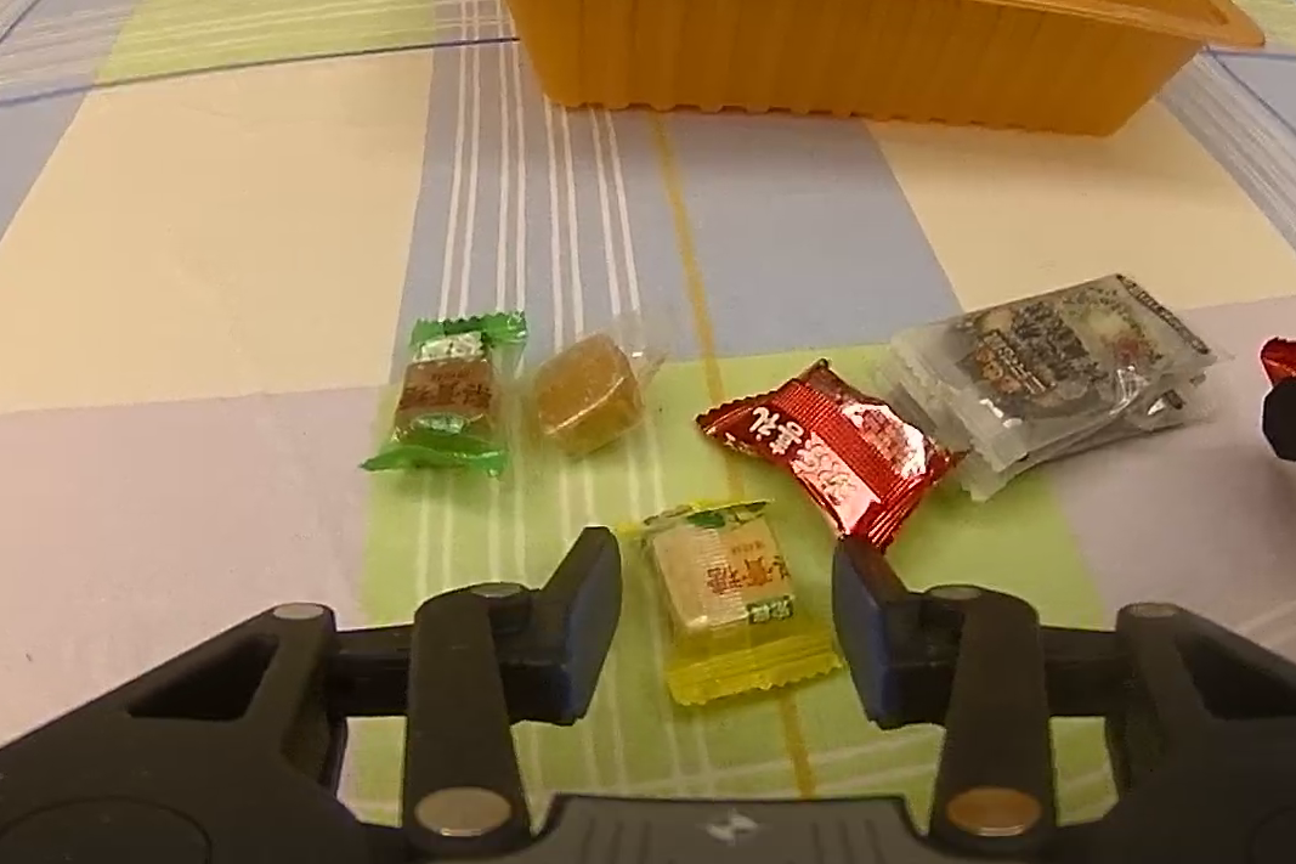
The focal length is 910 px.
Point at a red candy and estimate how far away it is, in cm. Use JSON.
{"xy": [831, 449], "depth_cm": 18.1}
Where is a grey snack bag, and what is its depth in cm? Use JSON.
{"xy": [1058, 370], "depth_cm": 19.5}
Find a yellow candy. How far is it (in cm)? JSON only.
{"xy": [736, 597], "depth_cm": 15.9}
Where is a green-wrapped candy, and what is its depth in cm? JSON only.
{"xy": [447, 396], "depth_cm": 18.2}
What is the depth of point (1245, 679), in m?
0.08
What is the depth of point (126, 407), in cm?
18.6
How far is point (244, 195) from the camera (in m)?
0.25
